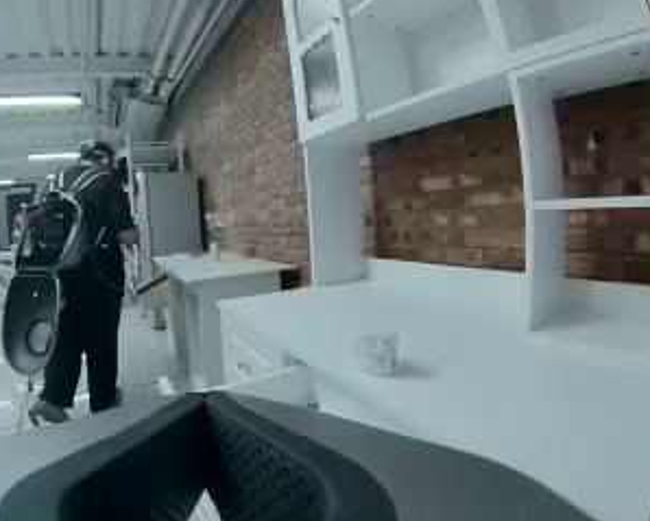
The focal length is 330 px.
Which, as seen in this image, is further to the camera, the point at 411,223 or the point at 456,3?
the point at 411,223

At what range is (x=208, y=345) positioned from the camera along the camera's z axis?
1.532 metres

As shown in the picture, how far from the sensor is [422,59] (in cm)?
97.9

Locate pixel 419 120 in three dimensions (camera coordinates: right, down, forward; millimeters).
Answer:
(295, -401, 956)

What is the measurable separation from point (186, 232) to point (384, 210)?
2131 millimetres

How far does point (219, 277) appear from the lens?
1.535 meters

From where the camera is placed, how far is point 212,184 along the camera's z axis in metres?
2.746

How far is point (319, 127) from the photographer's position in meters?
1.027

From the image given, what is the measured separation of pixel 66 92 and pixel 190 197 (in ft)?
6.382

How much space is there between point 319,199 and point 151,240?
2.079 meters

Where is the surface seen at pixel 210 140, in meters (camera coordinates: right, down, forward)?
(-0.970, -1.065, 2.655)

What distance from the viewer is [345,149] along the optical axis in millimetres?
1228

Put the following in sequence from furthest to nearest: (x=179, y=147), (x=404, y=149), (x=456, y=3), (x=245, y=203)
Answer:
1. (x=179, y=147)
2. (x=245, y=203)
3. (x=404, y=149)
4. (x=456, y=3)

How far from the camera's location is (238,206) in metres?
2.357

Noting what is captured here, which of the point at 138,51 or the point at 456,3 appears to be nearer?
the point at 456,3

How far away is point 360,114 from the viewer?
2.929 feet

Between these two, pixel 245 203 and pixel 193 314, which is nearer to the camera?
pixel 193 314

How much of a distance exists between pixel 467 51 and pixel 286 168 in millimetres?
1140

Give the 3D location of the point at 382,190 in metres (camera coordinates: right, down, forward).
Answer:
(0.227, -0.263, 1.291)

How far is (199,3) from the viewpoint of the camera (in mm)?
1808

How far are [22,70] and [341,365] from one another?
3.831 m

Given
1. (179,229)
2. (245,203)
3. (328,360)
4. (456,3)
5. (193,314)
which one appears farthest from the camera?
(179,229)

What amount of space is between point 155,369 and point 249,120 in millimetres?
1853
